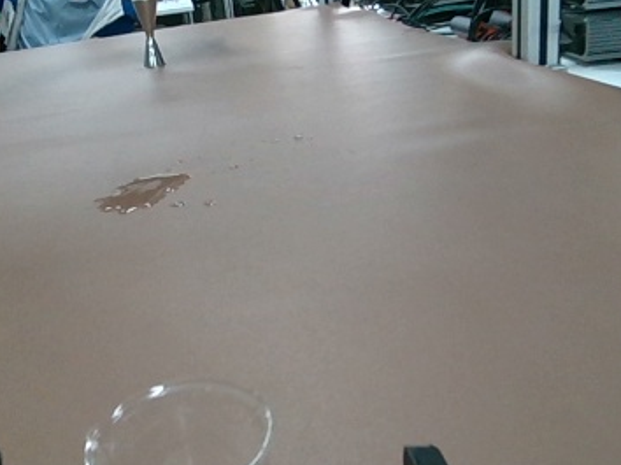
Q1. If detections are sorted by top-left-origin y in descending order, which comes first, the spill @ (x=144, y=192) or the cup @ (x=174, y=460)?
A1. the cup

Q2. Sliding a ruler held flat across the picture from its bottom edge upward, which of the cup @ (x=174, y=460) or the spill @ (x=144, y=192) does the ruler reach first?
A2. the cup

Q3. If a pan meant to centre the spill @ (x=144, y=192) went the right way but far too far, which edge of the view would the spill @ (x=144, y=192) drift toward, right or left?
A3. right

